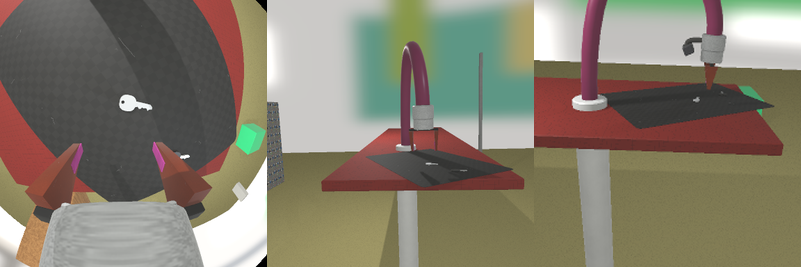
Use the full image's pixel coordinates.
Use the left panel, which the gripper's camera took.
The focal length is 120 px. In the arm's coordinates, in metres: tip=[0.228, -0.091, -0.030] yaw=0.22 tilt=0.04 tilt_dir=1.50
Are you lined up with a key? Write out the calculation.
Key: at (132, 104)
Spot straight below the gripper: (116, 126)
Error right in the image ≈ 0.018 m
Error up in the image ≈ 0.029 m
Image right, in the arm's axes = (cos(yaw), sin(yaw)) = (cos(0.22), sin(0.22)) = (0.976, 0.218)
Image up, in the arm's axes = (-sin(yaw), cos(yaw)) = (-0.218, 0.976)
Move = error right × image right + error up × image up = 0.018 × (0.976, 0.218) + 0.029 × (-0.218, 0.976) = (0.011, 0.032) m
New position = tip + move = (0.228, -0.091) + (0.011, 0.032) = (0.239, -0.059) m
Length of the move = √(0.011² + 0.032²) = 0.034 m
Lined up (within 0.02 m)? 0.034 ≥ 0.02, so no
